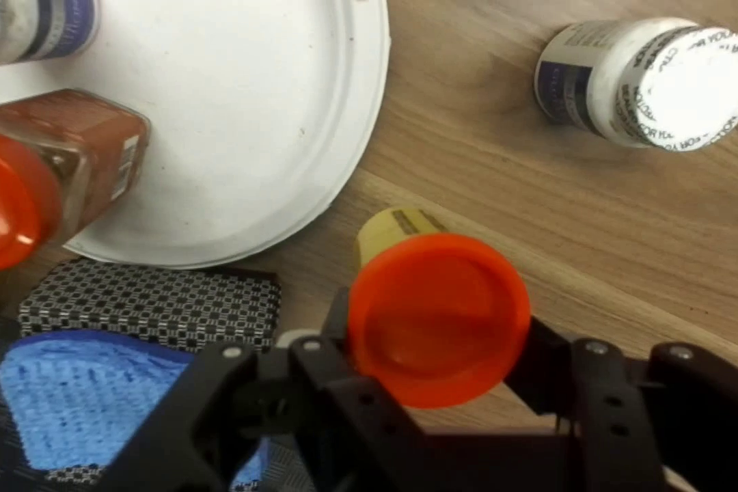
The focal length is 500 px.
Measured across, the orange-lidded tub at (439, 317) comes to 5.0cm.
The camera is separated from the orange-lidded tub at (439, 317) by 13.9cm.
